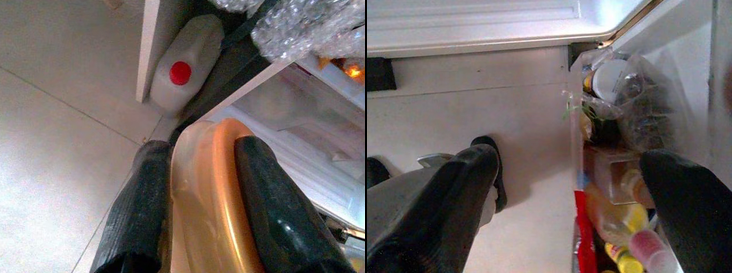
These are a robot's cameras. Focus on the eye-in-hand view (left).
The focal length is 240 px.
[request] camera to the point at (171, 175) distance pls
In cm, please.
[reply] About 8.7 centimetres
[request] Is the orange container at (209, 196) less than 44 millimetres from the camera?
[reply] No
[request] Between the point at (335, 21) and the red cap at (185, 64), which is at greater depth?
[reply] The red cap at (185, 64)
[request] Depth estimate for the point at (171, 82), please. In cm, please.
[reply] About 47.5 centimetres
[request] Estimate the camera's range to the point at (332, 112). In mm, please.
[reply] About 465 millimetres
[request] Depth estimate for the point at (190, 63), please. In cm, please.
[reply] About 45.5 centimetres
